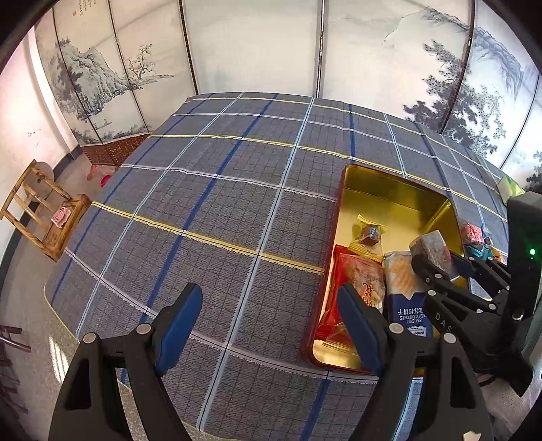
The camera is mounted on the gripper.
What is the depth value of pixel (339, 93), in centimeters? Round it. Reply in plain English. Pixel (339, 93) is at a depth of 59 centimeters.
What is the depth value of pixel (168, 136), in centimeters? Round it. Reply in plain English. Pixel (168, 136) is at a depth of 40 centimeters.
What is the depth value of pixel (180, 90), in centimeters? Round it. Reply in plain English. Pixel (180, 90) is at a depth of 71 centimeters.
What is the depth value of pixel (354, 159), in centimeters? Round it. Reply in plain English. Pixel (354, 159) is at a depth of 33 centimeters.
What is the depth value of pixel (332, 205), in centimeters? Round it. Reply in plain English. Pixel (332, 205) is at a depth of 27 centimeters.
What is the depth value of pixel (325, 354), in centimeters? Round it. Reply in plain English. Pixel (325, 354) is at a depth of 17 centimeters.
